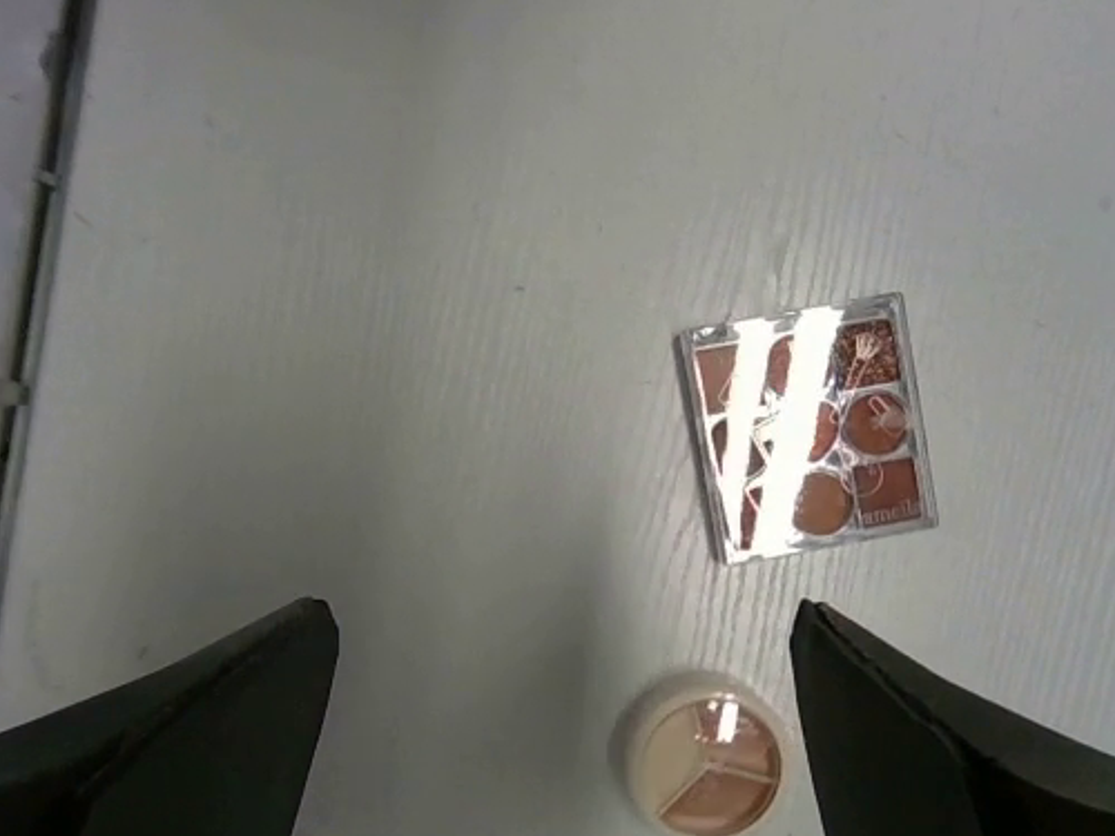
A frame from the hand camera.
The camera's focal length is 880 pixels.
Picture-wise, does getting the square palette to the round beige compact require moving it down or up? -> Down.
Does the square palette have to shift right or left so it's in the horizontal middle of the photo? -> Left.
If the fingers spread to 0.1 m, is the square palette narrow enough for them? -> Yes.
